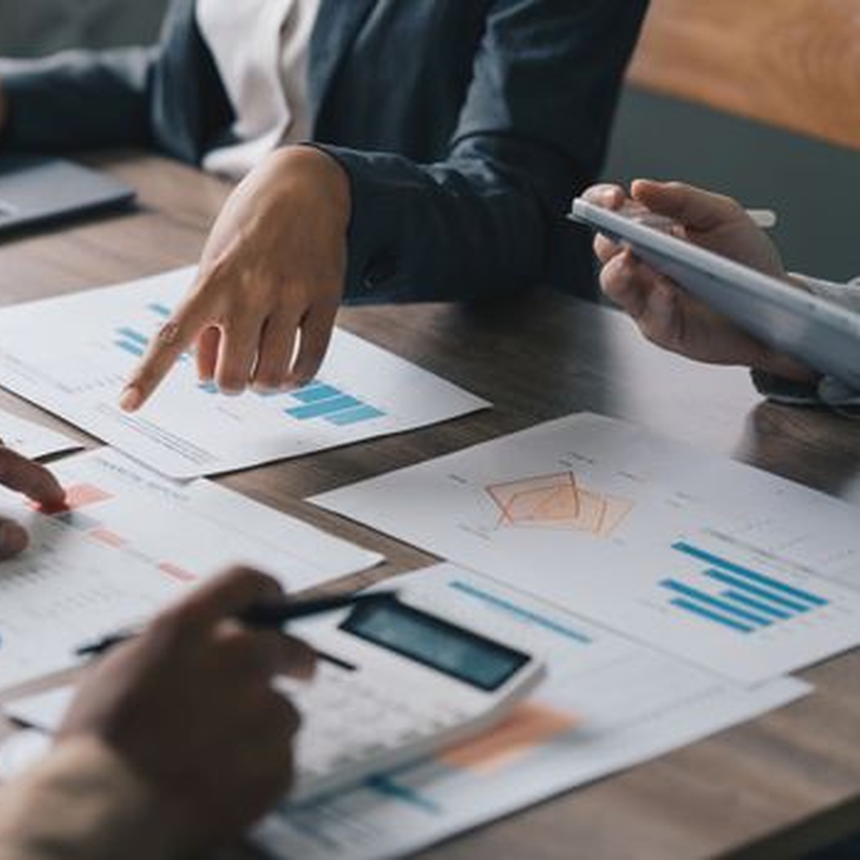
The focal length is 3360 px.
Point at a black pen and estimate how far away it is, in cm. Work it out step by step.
Position in the image: (269, 620)
Edge pixels: (77, 649), (394, 598)
Span in the image = sqrt((394 - 77)^2 + (649 - 598)^2) = 321 px
True span: about 13.0 cm
Depth = focal length * true span / span in the image = 3360 * 13.0 / 321 = 136.1 cm
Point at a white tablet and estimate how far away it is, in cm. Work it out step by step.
Position in the image: (743, 296)
Edge pixels: (573, 202), (858, 357)
Span in the image = sqrt((858 - 573)^2 + (357 - 202)^2) = 324 px
True span: about 16.2 cm
Depth = focal length * true span / span in the image = 3360 * 16.2 / 324 = 168.0 cm
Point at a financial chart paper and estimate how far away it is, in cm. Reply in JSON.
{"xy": [185, 411], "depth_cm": 174.2}
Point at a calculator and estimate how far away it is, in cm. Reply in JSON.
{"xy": [357, 694], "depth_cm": 142.3}
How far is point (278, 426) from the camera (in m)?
1.734
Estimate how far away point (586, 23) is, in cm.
197.2
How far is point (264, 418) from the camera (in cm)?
174.4
